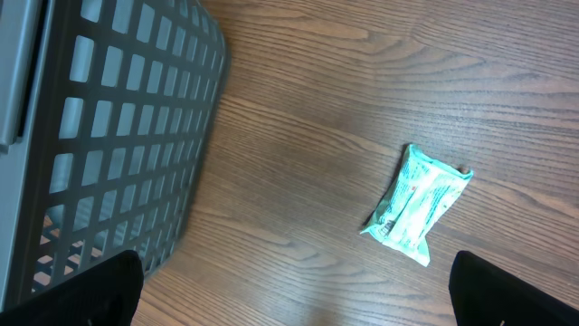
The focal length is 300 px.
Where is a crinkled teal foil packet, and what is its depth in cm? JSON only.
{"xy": [418, 204], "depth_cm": 34.4}
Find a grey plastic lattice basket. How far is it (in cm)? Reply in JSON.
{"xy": [118, 136], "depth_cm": 22.3}
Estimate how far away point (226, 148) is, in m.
0.413
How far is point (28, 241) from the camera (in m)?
0.164
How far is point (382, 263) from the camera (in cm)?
37.6
